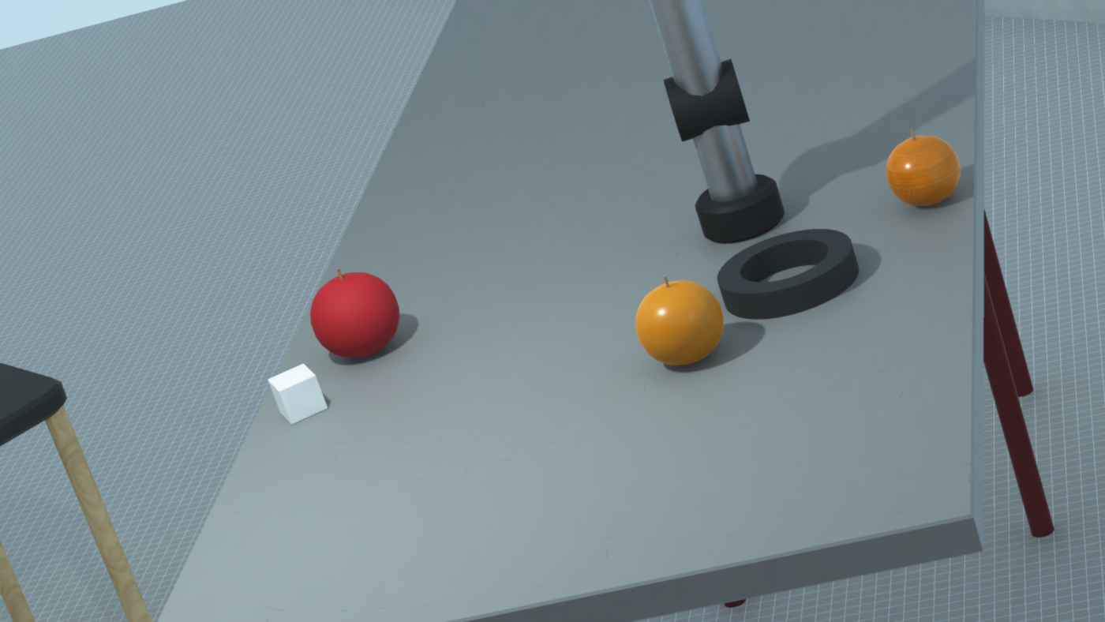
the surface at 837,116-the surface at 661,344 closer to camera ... The surface at 661,344
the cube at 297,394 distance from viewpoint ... 2.54 metres
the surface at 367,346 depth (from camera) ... 2.60 metres
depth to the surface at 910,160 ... 2.52 metres
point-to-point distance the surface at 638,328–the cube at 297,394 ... 0.32 metres
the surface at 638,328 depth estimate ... 2.39 metres
